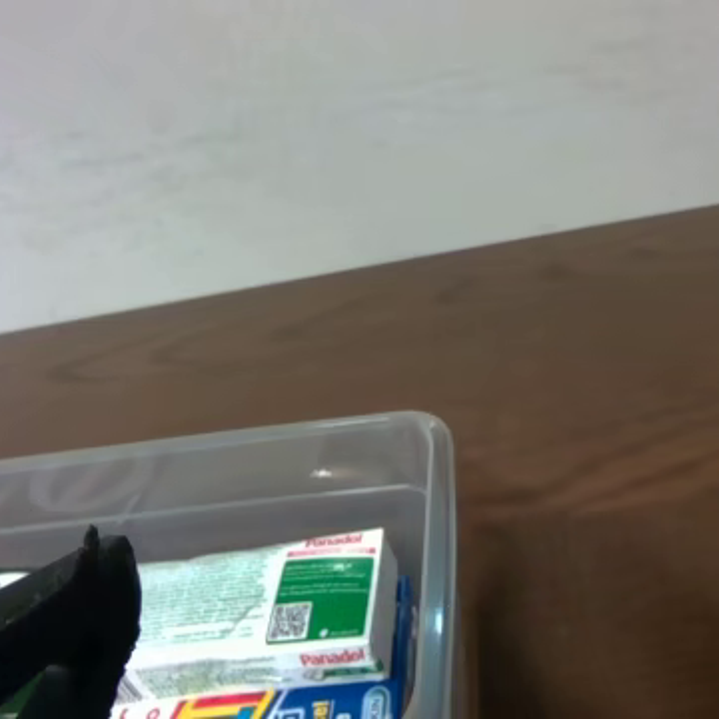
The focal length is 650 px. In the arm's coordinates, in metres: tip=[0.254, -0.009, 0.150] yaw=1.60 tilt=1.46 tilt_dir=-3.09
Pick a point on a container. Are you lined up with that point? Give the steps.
Container: at (246, 488)
Going straight down, the gripper lands: below the image
Error right in the image ≈ -0.108 m
Error up in the image ≈ 0.137 m
Image right, in the arm's axes = (cos(yaw), sin(yaw)) = (cos(1.60), sin(1.60)) = (-0.029, 1.000)
Image up, in the arm's axes = (-sin(yaw), cos(yaw)) = (-1.000, -0.029)
Move = error right × image right + error up × image up = -0.108 × (-0.029, 1.000) + 0.137 × (-1.000, -0.029) = (-0.134, -0.112) m
New position = tip + move = (0.254, -0.009) + (-0.134, -0.112) = (0.120, -0.121) m
Distance to move = √((-0.134)² + (-0.112)²) = 0.175 m
Lined up (within 0.02 m)? 0.175 ≥ 0.02, so no
